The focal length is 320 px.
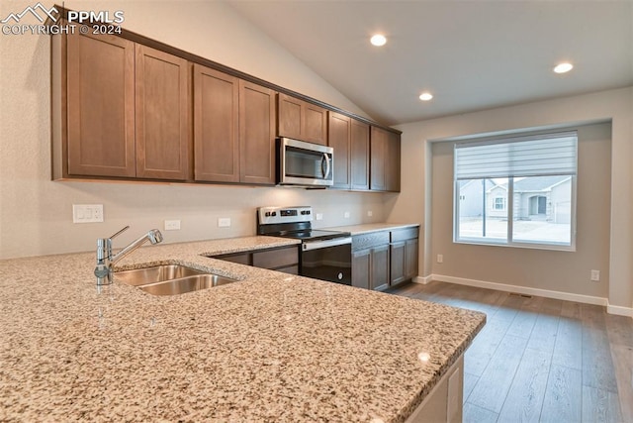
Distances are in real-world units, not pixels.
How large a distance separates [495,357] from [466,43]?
2.72 metres

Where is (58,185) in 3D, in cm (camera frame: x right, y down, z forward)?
(-164, -16, 204)

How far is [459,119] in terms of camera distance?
4.35m

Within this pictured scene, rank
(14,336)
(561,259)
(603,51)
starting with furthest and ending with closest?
(561,259) → (603,51) → (14,336)

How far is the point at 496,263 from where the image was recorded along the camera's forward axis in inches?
173

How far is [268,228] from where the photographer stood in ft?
10.8

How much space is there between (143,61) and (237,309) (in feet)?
6.39

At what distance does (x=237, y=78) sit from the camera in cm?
267

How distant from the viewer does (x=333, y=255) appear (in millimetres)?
3201

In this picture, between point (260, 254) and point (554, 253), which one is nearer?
point (260, 254)

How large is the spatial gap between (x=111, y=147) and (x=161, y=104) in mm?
458

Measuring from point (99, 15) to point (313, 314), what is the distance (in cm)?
253

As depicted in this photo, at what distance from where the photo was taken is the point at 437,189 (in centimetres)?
484

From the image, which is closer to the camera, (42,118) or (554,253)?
(42,118)

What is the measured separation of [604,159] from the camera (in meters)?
3.64

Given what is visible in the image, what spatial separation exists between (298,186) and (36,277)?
231 cm

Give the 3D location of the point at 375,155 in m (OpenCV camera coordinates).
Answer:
(0.80, -0.77, 4.36)

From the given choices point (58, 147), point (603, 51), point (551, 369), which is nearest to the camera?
point (58, 147)

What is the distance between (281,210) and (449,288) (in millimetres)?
2702

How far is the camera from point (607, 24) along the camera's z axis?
2539mm

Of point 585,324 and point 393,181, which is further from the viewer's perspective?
point 393,181

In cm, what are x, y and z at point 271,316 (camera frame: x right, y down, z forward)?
(-13, 30, 91)

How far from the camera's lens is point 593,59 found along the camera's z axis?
2.95 meters
